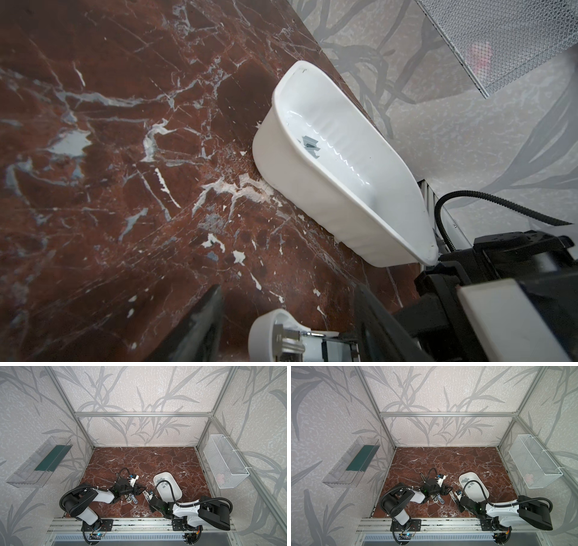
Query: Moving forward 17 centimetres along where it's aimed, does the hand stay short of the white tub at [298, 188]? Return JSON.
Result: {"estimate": false}
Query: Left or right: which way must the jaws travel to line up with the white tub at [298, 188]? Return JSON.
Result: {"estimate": "right"}
